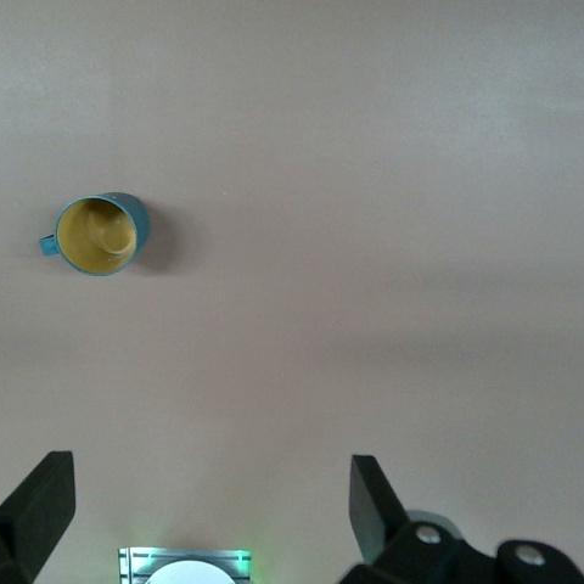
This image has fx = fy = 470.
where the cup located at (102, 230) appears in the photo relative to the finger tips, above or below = above
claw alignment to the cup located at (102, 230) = left by 16 centimeters, up by 9 centimeters
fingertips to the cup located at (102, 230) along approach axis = 41 centimeters
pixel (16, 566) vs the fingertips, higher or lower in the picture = lower
